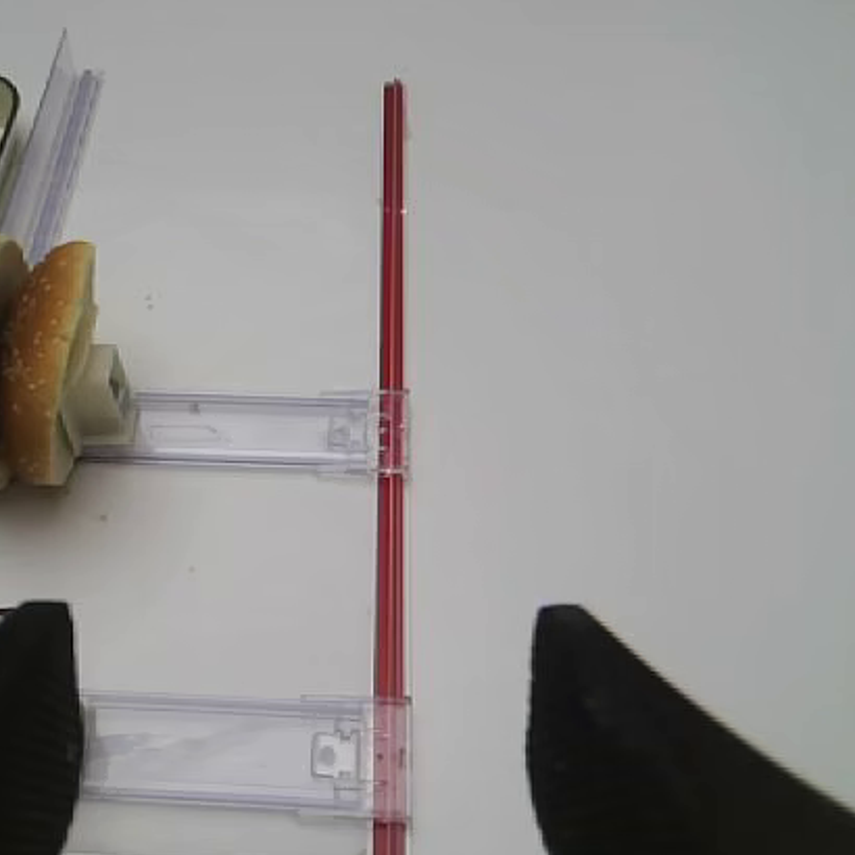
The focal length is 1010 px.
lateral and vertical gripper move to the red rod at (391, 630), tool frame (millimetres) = 28 to the right and 114 down
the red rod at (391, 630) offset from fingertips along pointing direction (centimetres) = 17.6
